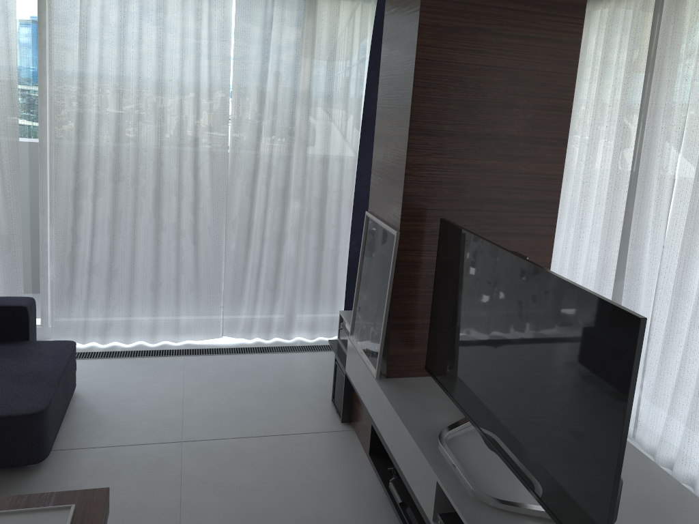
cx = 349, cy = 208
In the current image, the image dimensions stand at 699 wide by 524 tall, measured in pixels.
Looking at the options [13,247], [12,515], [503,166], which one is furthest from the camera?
[13,247]

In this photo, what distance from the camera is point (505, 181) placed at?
9.11ft

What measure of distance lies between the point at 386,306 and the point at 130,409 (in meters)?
1.64

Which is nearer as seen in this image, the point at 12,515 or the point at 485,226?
the point at 12,515

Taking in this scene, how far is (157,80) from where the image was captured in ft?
12.7

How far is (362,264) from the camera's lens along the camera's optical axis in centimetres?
317

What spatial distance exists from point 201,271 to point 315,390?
3.82 feet

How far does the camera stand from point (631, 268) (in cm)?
335

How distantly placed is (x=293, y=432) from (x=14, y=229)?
2.24 m

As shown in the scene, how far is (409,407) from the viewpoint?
255cm

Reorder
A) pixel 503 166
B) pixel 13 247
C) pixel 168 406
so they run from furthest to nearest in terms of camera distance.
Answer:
pixel 13 247 > pixel 168 406 > pixel 503 166

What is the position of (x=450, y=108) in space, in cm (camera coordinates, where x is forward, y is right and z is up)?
(264, 44, 44)

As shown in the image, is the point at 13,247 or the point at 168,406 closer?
the point at 168,406

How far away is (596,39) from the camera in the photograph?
3.73 metres

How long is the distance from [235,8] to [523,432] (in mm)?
3133

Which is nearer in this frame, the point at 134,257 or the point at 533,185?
the point at 533,185

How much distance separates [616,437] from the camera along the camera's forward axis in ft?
5.02

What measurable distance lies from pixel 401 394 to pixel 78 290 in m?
2.46

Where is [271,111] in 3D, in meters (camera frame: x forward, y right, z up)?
(4.13, -0.54, 0.66)

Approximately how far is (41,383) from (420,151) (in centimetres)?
215

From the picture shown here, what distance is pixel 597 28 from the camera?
372cm

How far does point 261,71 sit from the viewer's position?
400 centimetres

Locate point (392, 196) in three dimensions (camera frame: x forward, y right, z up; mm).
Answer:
(2801, 198, 53)
